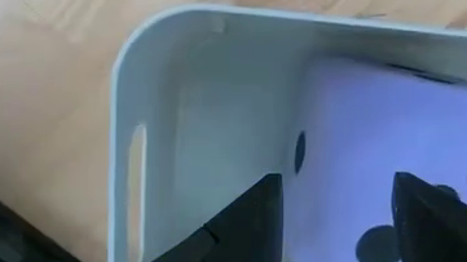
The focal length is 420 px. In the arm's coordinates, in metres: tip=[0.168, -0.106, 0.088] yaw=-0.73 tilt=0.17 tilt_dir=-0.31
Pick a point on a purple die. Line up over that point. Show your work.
Purple die: at (406, 134)
Where the gripper would land: (317, 155)
Gap right in the picture ≈ 0.025 m
Gap up in the picture ≈ 0.008 m
Picture right, in the arm's axes = (cos(yaw), sin(yaw)) = (cos(-0.73), sin(-0.73)) = (0.745, -0.667)
Picture up, in the arm's axes = (-sin(yaw), cos(yaw)) = (0.667, 0.745)
Move = gap right · picture right + gap up · picture up = 0.025 · (0.745, -0.667) + 0.008 · (0.667, 0.745) = (0.024, -0.011) m
Target = tip + move = (0.168, -0.106) + (0.024, -0.011) = (0.192, -0.117) m
Distance to move = √(0.024² + (-0.011)²) = 0.026 m
Lined up before the move (within 0.02 m)? 0.026 ≥ 0.02, so no
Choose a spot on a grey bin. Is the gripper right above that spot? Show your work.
Grey bin: at (176, 110)
Where the gripper would land: (317, 155)
Gap right in the picture ≈ -0.051 m
Gap up in the picture ≈ -0.004 m
Picture right, in the arm's axes = (cos(yaw), sin(yaw)) = (cos(-0.73), sin(-0.73)) = (0.745, -0.667)
Picture up, in the arm's axes = (-sin(yaw), cos(yaw)) = (0.667, 0.745)
Move = gap right · picture right + gap up · picture up = -0.051 · (0.745, -0.667) + (-0.004) · (0.667, 0.745) = (-0.041, 0.031) m
Target = tip + move = (0.168, -0.106) + (-0.041, 0.031) = (0.127, -0.075) m
Distance to move = √((-0.041)² + 0.031²) = 0.051 m
Lined up (within 0.02 m)? 0.051 ≥ 0.02, so no
